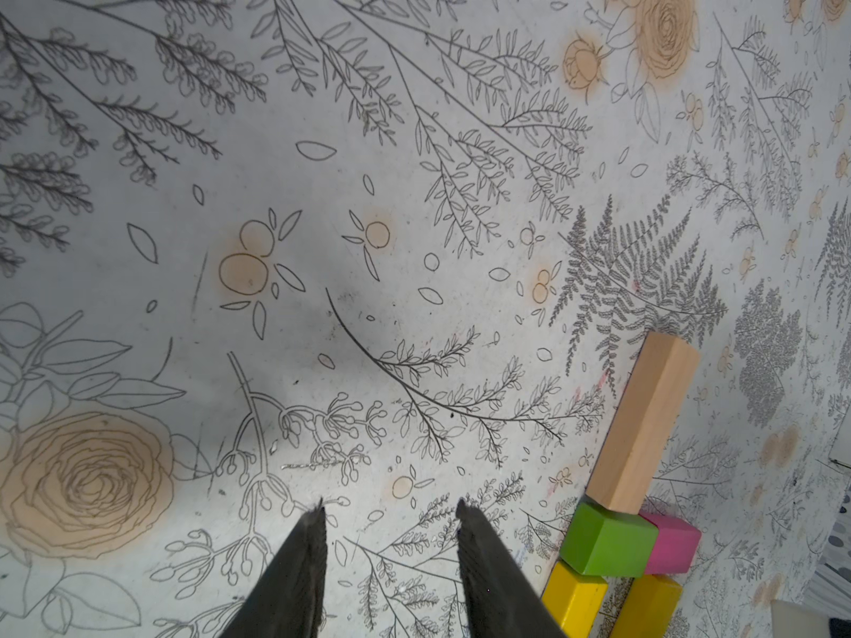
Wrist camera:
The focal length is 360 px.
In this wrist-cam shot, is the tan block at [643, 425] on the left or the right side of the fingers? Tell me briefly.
I'm going with right.
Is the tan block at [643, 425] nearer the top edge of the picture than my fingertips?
Yes.
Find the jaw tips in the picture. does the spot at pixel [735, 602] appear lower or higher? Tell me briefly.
The spot at pixel [735, 602] is lower in the picture.
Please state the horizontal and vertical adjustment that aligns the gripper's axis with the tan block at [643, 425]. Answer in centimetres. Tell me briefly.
Go 12.9 cm to the right and 3.7 cm down.
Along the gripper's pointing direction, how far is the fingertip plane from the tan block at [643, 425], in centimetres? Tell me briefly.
Something like 7.6 cm.
